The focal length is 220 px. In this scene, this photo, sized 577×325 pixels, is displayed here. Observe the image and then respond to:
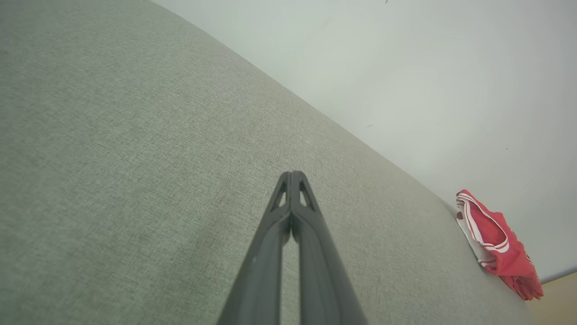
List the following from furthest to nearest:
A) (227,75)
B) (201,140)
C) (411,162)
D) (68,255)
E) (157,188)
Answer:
(411,162), (227,75), (201,140), (157,188), (68,255)

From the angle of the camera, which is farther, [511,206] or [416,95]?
[511,206]

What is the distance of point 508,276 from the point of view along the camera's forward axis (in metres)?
0.402

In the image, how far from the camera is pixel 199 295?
0.139 meters

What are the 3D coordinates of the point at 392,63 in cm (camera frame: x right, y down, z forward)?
(26.8, -28.1, 55.2)

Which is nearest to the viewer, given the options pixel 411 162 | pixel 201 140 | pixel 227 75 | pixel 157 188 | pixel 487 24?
pixel 157 188

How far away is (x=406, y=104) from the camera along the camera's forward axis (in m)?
0.605

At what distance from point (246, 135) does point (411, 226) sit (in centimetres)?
27.5

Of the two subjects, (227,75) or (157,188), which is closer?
(157,188)

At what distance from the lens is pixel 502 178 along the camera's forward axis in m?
0.708

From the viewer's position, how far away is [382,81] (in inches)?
22.80

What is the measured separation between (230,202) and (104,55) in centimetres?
19.7

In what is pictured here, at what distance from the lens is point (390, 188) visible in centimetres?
37.5

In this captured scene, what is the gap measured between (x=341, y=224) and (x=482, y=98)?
0.635m

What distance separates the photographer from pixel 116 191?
0.144 m

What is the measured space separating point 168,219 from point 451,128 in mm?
763

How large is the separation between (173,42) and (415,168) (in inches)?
29.07

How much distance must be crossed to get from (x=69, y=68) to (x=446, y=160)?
2.853ft

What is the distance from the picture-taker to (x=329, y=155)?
1.054ft

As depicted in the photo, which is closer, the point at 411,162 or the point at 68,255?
the point at 68,255

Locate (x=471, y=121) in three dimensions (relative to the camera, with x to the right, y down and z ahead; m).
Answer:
(0.530, -0.150, 0.614)

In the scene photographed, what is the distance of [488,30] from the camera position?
48.7cm

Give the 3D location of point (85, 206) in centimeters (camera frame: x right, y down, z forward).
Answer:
(-12.6, 2.1, 13.0)
